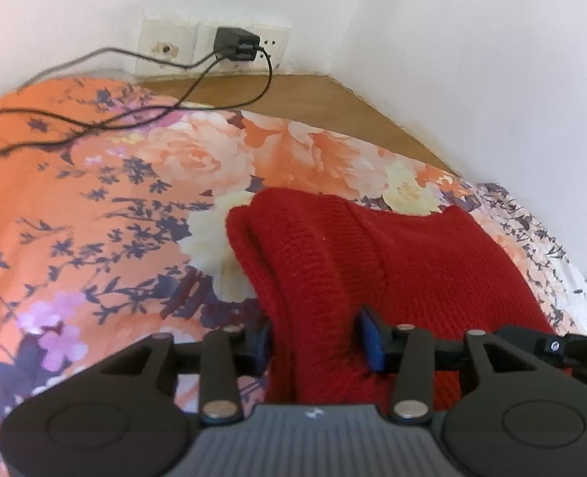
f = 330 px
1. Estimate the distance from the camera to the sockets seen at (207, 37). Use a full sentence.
In camera coordinates, the sockets seen at (207, 37) have a depth of 41.9 cm.
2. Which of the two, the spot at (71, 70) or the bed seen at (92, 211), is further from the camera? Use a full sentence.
In this photo, of the spot at (71, 70) and the bed seen at (92, 211), the more distant one is the spot at (71, 70).
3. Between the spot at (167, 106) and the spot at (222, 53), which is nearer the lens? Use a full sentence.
Out of the spot at (222, 53) and the spot at (167, 106), closest to the camera is the spot at (167, 106).
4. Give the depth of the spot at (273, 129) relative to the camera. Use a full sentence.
The camera is separated from the spot at (273, 129) by 36.9 cm.
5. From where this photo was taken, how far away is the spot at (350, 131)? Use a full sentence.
The range from the camera to the spot at (350, 131) is 48.8 cm.
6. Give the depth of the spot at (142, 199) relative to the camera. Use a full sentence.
In camera coordinates, the spot at (142, 199) has a depth of 25.6 cm.
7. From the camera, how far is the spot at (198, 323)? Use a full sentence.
In this image, the depth of the spot at (198, 323) is roughly 19.9 cm.
